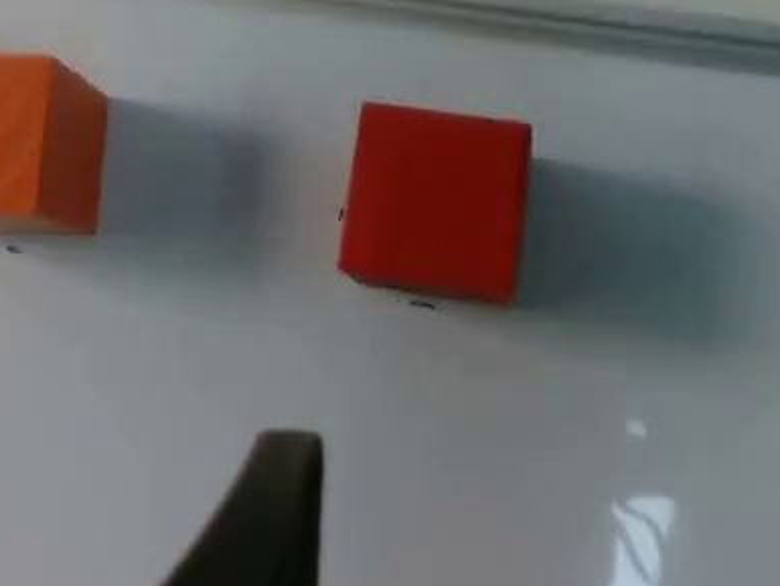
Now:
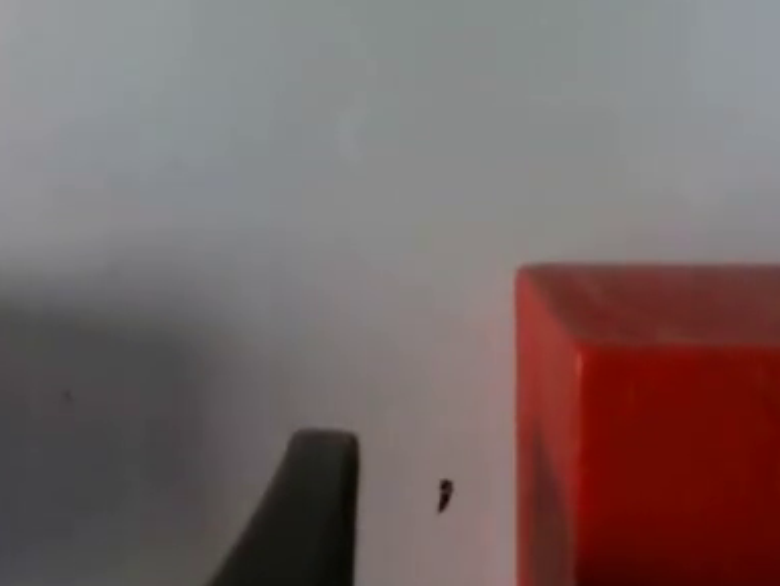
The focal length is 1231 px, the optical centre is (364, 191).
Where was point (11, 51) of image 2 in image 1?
[224, 47]
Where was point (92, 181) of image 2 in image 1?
[243, 97]
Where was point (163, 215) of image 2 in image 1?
[267, 113]
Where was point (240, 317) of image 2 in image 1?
[288, 154]
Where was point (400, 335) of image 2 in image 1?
[347, 169]
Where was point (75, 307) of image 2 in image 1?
[228, 142]
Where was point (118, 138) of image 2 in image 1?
[256, 83]
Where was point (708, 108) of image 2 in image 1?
[475, 100]
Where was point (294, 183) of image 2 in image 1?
[317, 108]
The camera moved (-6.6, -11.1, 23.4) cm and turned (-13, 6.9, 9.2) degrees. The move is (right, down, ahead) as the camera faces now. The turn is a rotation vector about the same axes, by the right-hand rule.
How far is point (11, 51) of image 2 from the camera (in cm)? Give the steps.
In image 1: (224, 47)
Lens distortion: small
Corrected for the turn = (224, 47) rotated by (13, -6.9, -9.2) degrees = (13, -216)
Disparity in y = -216 − 51 = -267 px
Pixels from centre = -216 − 191 = -407 px
Depth = (focal length × move down − pixels from centre × move ahead) ÷ disparity = (1231 × (-11.1) − (-407) × 23.4) ÷ (-267) = (-13664.1 − (-9523.8)) ÷ (-267) = -4140.3 ÷ (-267) = 15.5 cm
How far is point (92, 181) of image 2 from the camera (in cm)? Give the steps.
In image 1: (243, 97)
Lens distortion: small
Corrected for the turn = (243, 97) rotated by (13, -6.9, -9.2) degrees = (44, -163)
Disparity in y = -163 − 181 = -344 px
Pixels from centre = -163 − 191 = -354 px
Depth = (focal length × move down − pixels from centre × move ahead) ÷ disparity = (1231 × (-11.1) − (-354) × 23.4) ÷ (-344) = (-13664.1 − (-8283.6)) ÷ (-344) = -5380.5 ÷ (-344) = 15.6 cm
